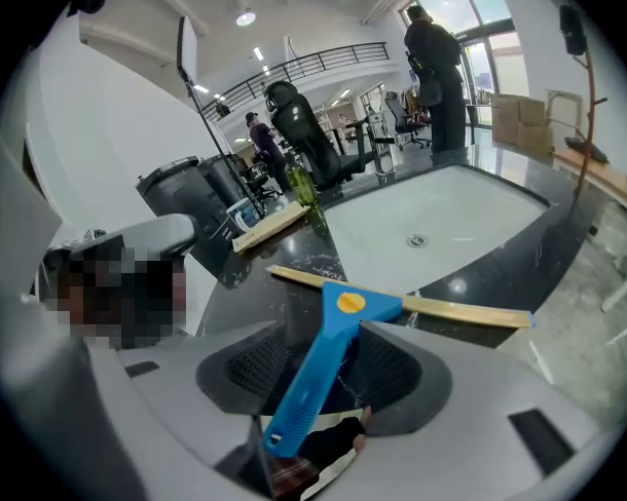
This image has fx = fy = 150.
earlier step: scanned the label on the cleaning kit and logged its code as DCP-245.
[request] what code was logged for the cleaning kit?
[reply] DCP-245
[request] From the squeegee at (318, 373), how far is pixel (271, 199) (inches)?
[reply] 127.4in
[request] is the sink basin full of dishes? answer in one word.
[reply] no
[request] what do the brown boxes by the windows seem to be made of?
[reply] cardboard
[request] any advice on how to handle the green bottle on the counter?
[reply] grip it gently, keep it upright
